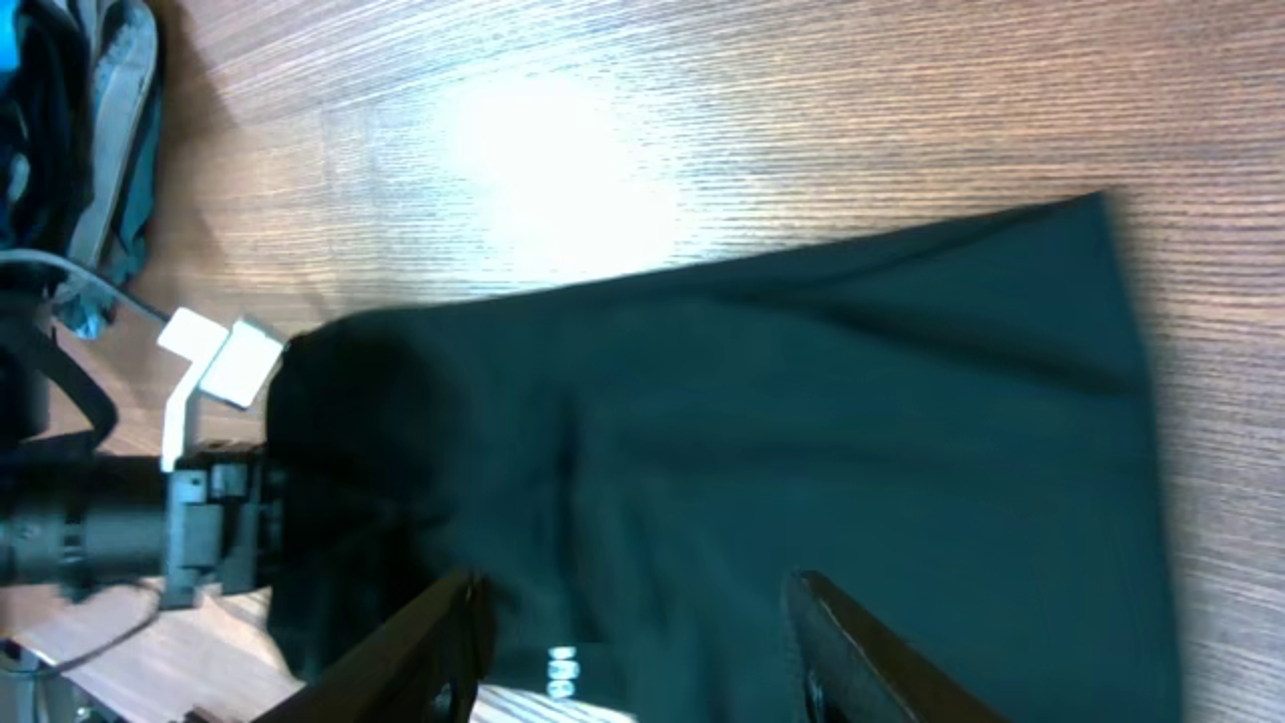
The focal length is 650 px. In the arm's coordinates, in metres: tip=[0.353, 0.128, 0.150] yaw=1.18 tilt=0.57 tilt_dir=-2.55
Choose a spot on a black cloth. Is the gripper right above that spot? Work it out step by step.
Black cloth: at (850, 410)
Spot straight below the gripper: (844, 411)
Error right in the image ≈ 0.002 m
Error up in the image ≈ 0.001 m
Image right, in the arm's axes = (cos(yaw), sin(yaw)) = (cos(1.18), sin(1.18)) = (0.381, 0.925)
Image up, in the arm's axes = (-sin(yaw), cos(yaw)) = (-0.925, 0.381)
Move = error right × image right + error up × image up = 0.002 × (0.381, 0.925) + 0.001 × (-0.925, 0.381) = (0.000, 0.002) m
Goal = tip + move = (0.353, 0.128) + (0.000, 0.002) = (0.353, 0.130) m
Length of the move = √(0.000² + 0.002²) = 0.002 m
Lined up (within 0.02 m)? 0.002 < 0.02, so yes
